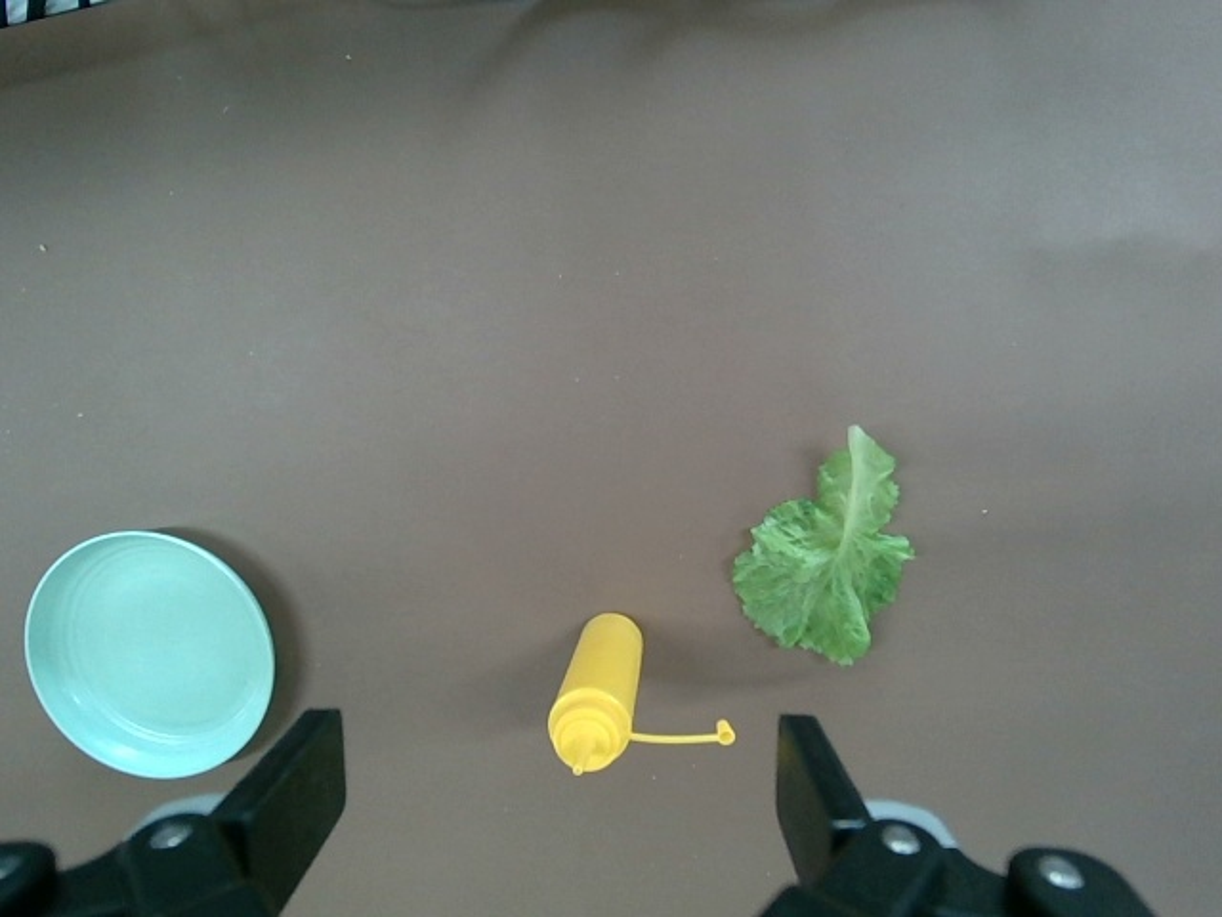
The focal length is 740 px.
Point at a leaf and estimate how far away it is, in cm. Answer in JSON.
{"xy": [821, 568], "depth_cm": 52.2}
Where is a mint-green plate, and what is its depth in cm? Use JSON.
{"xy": [149, 660], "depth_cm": 58.1}
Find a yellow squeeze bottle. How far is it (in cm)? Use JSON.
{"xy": [596, 702], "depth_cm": 41.7}
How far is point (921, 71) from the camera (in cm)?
48.9
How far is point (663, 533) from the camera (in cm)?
54.3
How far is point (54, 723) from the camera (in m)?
0.573
